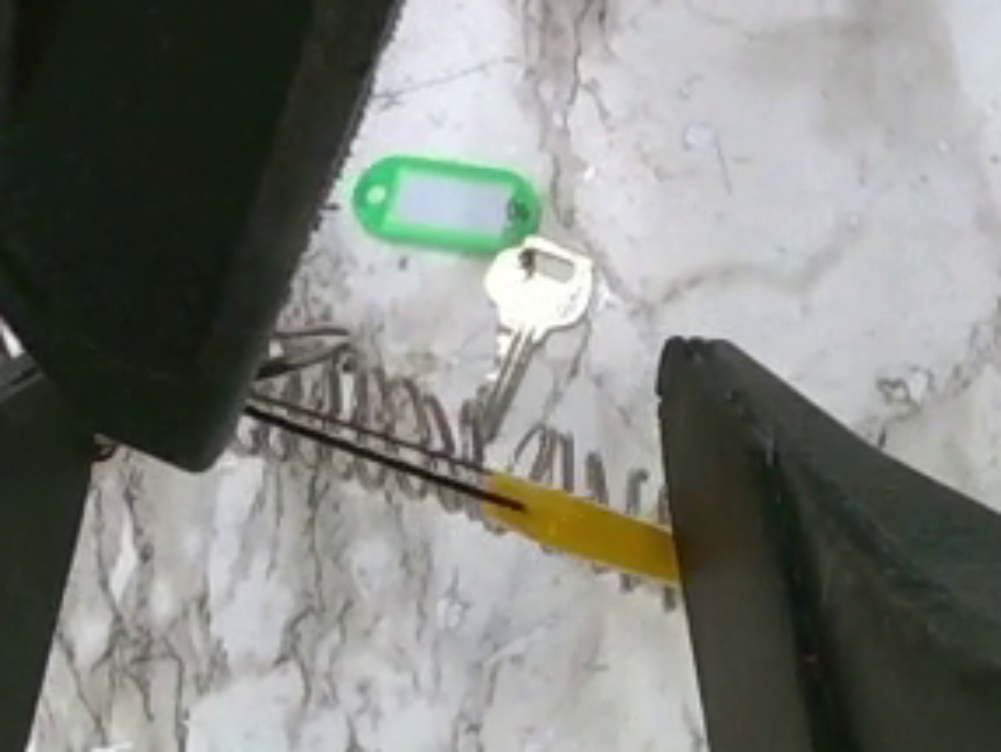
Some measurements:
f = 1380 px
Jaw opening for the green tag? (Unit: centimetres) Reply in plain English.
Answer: The span of the green tag from edge to edge is 2.2 centimetres.
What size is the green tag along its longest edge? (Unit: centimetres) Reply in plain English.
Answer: From one end to the other, the green tag is roughly 4.9 centimetres.
